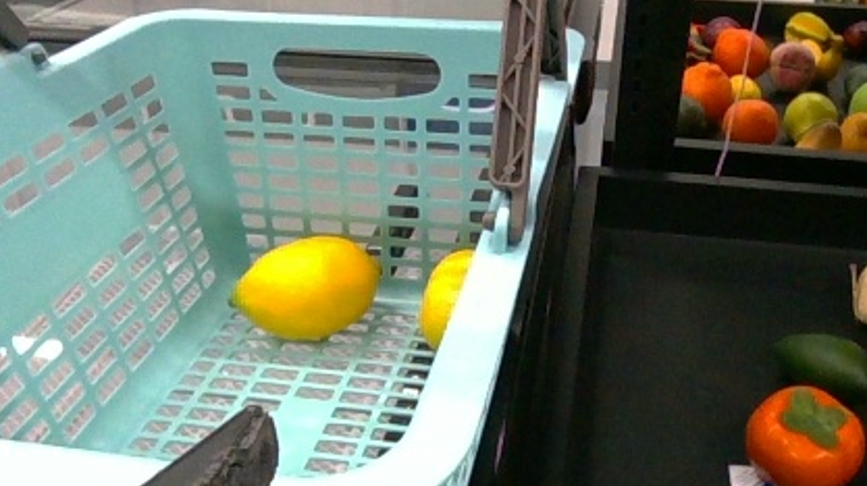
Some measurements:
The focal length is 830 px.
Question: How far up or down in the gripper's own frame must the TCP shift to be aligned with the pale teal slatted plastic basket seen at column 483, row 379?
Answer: Down by 6.6 cm.

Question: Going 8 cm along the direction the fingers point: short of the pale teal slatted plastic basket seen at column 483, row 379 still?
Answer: Yes.

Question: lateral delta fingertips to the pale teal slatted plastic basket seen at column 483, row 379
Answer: Left by 2.1 cm.

